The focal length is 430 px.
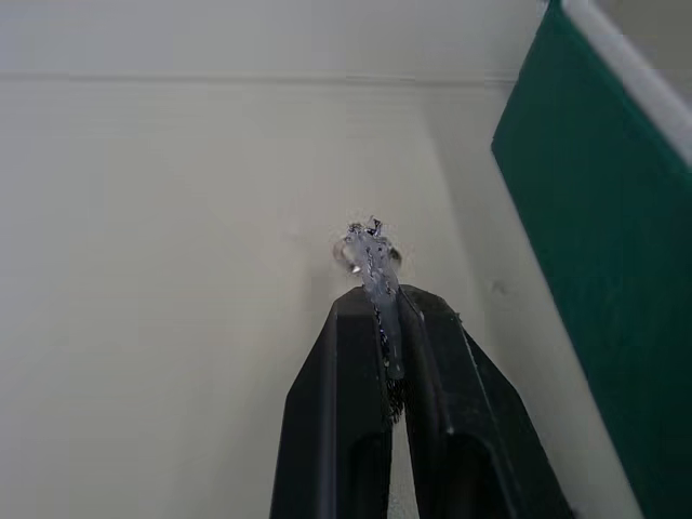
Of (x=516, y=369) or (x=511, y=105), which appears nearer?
(x=516, y=369)

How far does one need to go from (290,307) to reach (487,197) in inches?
3.49

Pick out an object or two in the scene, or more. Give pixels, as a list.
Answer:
- chain [372, 253]

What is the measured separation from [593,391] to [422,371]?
8.0 centimetres

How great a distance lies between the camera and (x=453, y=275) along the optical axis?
144 mm

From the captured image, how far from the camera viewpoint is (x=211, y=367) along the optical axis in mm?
121

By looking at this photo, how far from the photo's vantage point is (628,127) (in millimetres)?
105

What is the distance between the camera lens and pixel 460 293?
14.0 centimetres

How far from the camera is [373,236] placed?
0.115 meters

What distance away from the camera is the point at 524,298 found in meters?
0.139

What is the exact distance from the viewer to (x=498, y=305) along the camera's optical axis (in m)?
0.137

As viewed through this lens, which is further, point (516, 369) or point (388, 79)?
point (388, 79)

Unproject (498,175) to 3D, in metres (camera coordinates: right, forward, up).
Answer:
(0.063, 0.174, 0.034)

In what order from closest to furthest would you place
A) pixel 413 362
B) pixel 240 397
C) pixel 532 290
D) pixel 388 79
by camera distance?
pixel 413 362 < pixel 240 397 < pixel 532 290 < pixel 388 79

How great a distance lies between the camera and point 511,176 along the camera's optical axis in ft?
0.540

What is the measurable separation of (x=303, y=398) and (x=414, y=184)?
0.122 metres

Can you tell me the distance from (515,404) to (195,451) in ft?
0.266

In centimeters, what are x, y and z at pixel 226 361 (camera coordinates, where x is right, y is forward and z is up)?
(-3.4, 12.2, -2.9)
